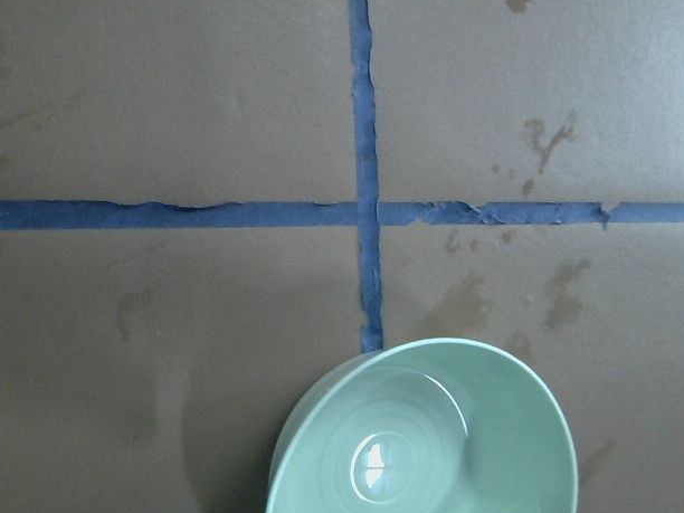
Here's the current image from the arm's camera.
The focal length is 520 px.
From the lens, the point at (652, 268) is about 26.6 cm away.
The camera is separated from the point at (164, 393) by 18.7 cm.
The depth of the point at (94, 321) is 17.9 cm.
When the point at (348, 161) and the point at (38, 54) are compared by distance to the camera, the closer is the point at (38, 54).
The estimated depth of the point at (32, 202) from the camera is 17.3 cm.
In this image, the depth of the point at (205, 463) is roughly 19.1 cm.
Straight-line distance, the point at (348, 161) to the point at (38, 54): 11.5 cm.
